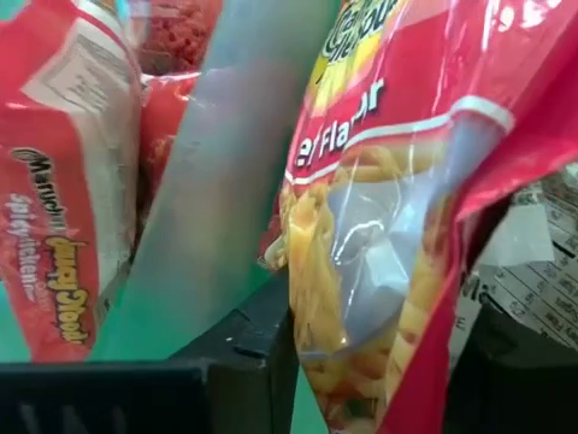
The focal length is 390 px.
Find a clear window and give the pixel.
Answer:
[373, 242]

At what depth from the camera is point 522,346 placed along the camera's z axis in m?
0.06

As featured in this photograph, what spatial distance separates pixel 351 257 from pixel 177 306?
0.09 meters

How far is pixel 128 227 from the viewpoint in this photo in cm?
14.7

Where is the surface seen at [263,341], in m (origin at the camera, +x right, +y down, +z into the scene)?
(-0.004, 0.020, 0.064)

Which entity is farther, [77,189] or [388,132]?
[77,189]

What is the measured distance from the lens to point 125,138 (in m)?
0.14

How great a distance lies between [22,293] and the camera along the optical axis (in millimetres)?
146

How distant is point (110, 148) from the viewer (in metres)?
0.13

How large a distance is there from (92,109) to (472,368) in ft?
0.40

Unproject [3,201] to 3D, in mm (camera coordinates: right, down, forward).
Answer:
(-87, -5, 127)

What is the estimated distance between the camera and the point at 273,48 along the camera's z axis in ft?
0.43

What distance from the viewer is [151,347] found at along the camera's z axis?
0.15m

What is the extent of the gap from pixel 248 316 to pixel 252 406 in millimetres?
23

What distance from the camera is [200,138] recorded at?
0.430 feet

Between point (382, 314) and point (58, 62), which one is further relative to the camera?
point (58, 62)

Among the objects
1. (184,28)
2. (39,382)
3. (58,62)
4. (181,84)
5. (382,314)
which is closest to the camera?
(39,382)

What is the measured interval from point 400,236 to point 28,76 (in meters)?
0.12
